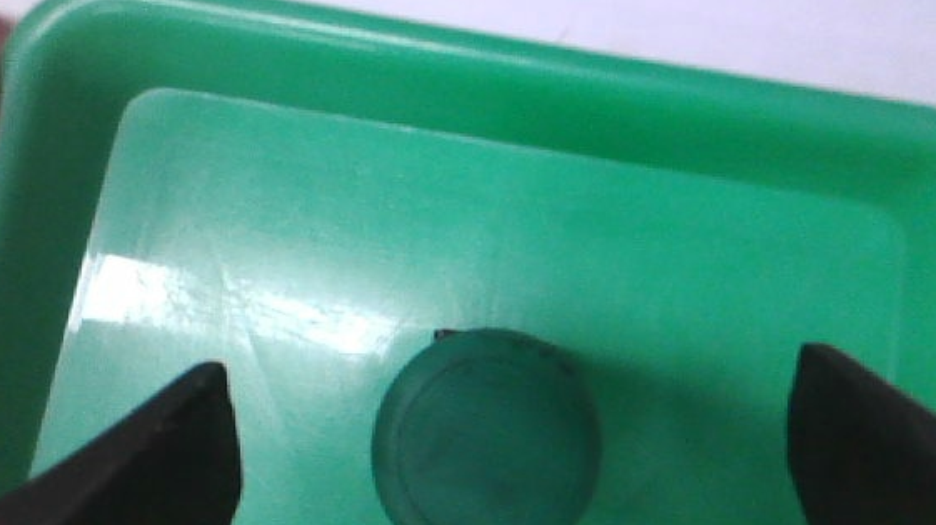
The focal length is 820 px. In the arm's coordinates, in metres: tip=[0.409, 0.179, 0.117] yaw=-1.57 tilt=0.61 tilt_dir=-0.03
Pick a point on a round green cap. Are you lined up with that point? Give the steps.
Round green cap: pixel (488, 449)
Spot straight below the gripper: (523, 415)
Offset right in the picture ~ -0.006 m
Offset up in the picture ~ -0.005 m
Picture right, in the arm's axes = (cos(yaw), sin(yaw)) = (cos(-1.57), sin(-1.57)) = (0.001, -1.000)
Picture up, in the arm's axes = (-sin(yaw), cos(yaw)) = (1.000, 0.001)
Move = offset right * picture right + offset up * picture up = -0.006 * (0.001, -1.000) + (-0.005) * (1.000, 0.001) = (-0.005, 0.006) m
Target = tip + move = (0.409, 0.179) + (-0.005, 0.006) = (0.404, 0.185) m
Distance to move = sqrt((-0.005)**2 + 0.006**2) = 0.008 m
Lined up (within 0.02 m)? 0.008 < 0.02, so yes
